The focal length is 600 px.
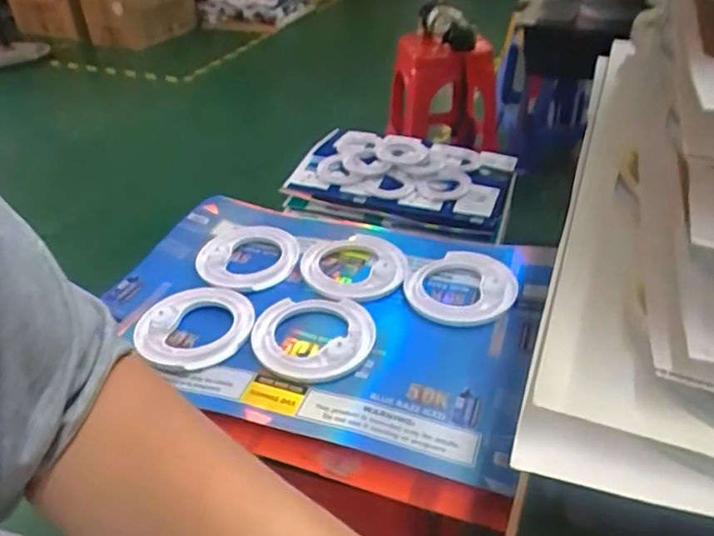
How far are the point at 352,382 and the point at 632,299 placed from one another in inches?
15.86

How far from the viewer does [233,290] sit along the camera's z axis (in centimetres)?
75.3

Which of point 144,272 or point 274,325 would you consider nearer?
point 274,325

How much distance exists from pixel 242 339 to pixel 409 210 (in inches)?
33.40

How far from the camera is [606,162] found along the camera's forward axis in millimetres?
396

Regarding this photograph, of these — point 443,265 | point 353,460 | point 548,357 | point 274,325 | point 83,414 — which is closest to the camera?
point 548,357

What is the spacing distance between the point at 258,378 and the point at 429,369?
0.18 meters

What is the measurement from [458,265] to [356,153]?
917 millimetres

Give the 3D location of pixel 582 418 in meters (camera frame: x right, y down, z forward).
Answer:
(0.086, 0.057, 0.230)

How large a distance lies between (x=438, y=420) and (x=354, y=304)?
0.605 ft

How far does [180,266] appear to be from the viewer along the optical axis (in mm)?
807

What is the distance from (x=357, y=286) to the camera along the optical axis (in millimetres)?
733

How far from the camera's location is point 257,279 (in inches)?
30.17

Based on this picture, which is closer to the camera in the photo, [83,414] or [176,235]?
[83,414]

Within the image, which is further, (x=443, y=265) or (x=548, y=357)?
(x=443, y=265)

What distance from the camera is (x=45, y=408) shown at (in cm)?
29.4

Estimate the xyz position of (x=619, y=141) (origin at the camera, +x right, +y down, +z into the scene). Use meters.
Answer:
(0.180, -0.086, 0.413)

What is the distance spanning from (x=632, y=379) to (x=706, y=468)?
0.04m

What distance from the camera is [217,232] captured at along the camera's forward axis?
0.86 meters

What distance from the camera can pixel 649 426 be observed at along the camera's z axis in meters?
0.23

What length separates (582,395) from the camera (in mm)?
240

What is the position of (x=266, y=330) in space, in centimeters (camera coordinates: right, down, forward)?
(-10.2, 7.1, 68.1)

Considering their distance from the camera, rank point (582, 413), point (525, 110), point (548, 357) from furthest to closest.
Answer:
point (525, 110), point (548, 357), point (582, 413)
